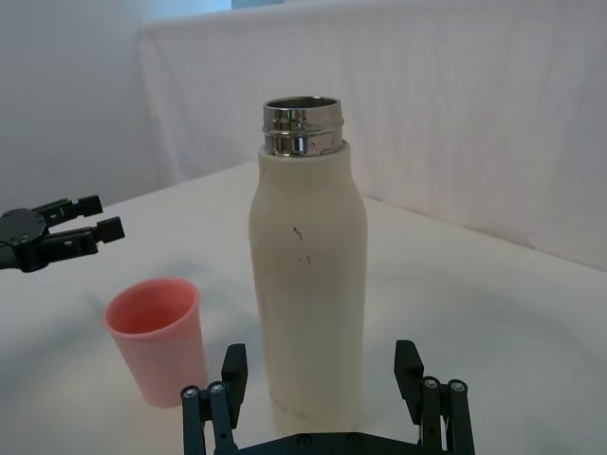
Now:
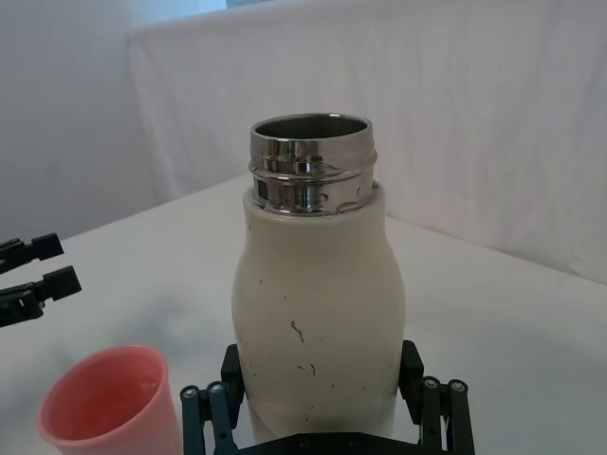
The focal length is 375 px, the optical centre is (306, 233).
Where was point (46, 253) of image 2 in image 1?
[90, 211]
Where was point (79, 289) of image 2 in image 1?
[123, 236]
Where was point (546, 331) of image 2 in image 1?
[500, 288]
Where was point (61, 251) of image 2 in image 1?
[101, 210]
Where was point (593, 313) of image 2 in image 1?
[540, 276]
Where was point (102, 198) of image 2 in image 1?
[110, 183]
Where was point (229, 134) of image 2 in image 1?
[232, 124]
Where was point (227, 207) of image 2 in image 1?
[230, 190]
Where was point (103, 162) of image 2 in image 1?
[112, 149]
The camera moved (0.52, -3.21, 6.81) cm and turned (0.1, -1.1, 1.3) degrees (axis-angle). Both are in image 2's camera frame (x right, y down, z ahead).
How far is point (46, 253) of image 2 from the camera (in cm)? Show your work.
Same point in image 1: (90, 211)
Lens distortion: small
Without the rotation = (90, 211) rotated by (-0.1, 1.1, -1.3) degrees = (99, 217)
Shift in x = 99 - 46 = 53 px
Pixels from centre = 99 - 306 = -207 px
Depth = (focal length × move right - pixels from centre × move ahead) / shift = (375 × 0.52 - (-207) × 6.81) / 53 = (195 - (-1409.67)) / 53 = 1604.67 / 53 = 30.3 cm
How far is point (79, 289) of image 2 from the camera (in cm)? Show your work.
Same point in image 1: (123, 236)
Lens distortion: small
Without the rotation = (123, 236) rotated by (-0.1, 1.1, -1.3) degrees = (132, 241)
Shift in x = 132 - 79 = 53 px
Pixels from centre = 132 - 306 = -174 px
Depth = (focal length × move right - pixels from centre × move ahead) / shift = (375 × 0.52 - (-174) × 6.81) / 53 = (195 - (-1184.94)) / 53 = 1379.94 / 53 = 26.0 cm
